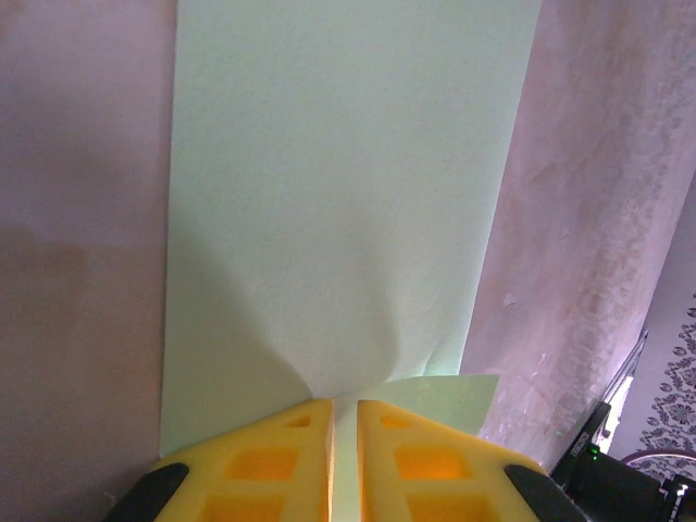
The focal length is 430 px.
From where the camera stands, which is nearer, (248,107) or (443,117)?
(248,107)

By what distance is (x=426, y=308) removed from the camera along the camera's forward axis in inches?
4.51

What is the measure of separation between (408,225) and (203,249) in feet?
0.166

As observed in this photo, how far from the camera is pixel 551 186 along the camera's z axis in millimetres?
158

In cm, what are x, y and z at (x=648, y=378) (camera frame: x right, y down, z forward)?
(45.2, 16.8, 62.1)

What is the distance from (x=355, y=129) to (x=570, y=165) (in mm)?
126

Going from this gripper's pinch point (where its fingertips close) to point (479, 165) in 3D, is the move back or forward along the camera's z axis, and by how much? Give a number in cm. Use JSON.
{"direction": "forward", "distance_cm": 2.0}

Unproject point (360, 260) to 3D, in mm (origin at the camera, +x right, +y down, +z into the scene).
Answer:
(4, -1, 89)

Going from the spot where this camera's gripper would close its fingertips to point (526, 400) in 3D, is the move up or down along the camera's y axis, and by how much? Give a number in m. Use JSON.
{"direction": "down", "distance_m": 0.037}

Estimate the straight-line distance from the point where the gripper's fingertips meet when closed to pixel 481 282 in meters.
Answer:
0.067

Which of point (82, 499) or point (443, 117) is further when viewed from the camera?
point (443, 117)

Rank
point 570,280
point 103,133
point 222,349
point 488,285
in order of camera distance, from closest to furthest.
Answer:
1. point 103,133
2. point 222,349
3. point 488,285
4. point 570,280

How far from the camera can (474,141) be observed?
108 mm

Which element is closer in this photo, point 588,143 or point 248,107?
point 248,107

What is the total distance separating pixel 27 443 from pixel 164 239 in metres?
0.030

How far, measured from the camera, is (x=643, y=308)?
491 millimetres

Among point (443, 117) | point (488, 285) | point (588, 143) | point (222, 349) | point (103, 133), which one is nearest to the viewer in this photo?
point (103, 133)

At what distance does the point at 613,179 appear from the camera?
0.734ft

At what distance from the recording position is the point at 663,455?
24.47 inches

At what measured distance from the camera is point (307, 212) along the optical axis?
74 millimetres

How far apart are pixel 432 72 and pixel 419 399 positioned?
0.089 m

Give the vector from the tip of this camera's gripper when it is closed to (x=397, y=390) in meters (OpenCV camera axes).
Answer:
(0.015, 0.000, 0.022)

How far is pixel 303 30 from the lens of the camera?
0.207 ft

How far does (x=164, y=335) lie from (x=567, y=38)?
0.143m

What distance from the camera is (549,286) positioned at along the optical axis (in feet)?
0.630

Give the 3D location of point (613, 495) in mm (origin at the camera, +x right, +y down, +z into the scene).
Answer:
(232, 196, 360)

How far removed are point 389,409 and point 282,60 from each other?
0.213 ft
